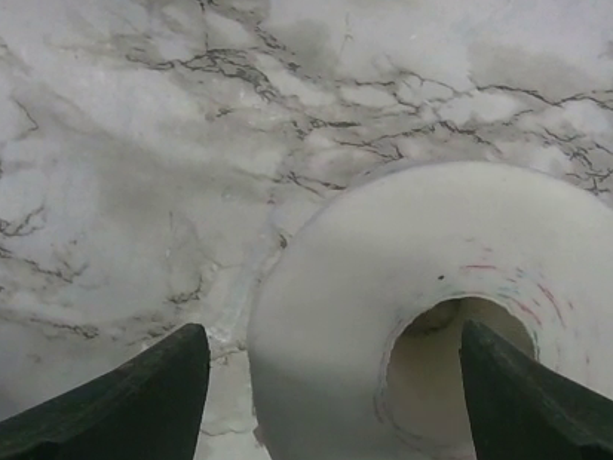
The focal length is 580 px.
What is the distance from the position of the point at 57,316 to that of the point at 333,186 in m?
0.140

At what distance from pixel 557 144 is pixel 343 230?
0.480 ft

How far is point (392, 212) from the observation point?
150mm

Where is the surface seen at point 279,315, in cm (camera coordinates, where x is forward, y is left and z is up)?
(15.3, 0.7, -2.2)

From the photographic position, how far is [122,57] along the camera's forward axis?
0.265 metres

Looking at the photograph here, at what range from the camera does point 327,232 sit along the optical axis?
15.2 centimetres

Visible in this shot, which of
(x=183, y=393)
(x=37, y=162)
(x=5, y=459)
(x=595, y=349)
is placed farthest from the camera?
(x=37, y=162)

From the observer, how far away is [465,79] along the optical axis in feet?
0.829

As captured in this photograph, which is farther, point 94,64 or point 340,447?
point 94,64

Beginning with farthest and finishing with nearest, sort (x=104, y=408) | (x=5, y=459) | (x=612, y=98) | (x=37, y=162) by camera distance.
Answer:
(x=37, y=162) → (x=612, y=98) → (x=104, y=408) → (x=5, y=459)

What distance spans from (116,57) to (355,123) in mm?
108

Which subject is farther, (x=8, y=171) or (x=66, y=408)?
(x=8, y=171)

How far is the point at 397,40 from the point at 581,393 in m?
0.197

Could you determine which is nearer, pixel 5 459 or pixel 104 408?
pixel 5 459

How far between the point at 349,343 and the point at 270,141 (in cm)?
13.2

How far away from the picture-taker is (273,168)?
10.31 inches

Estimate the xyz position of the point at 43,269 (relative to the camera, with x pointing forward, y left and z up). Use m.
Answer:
(0.274, 0.119, -0.018)

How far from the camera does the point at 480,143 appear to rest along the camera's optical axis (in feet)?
0.832

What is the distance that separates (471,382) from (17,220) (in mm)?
224

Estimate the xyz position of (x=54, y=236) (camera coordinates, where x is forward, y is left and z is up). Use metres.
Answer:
(0.272, 0.113, -0.003)

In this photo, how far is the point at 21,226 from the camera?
27.3 cm

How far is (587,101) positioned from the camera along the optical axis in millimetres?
249

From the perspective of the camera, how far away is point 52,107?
0.269 metres
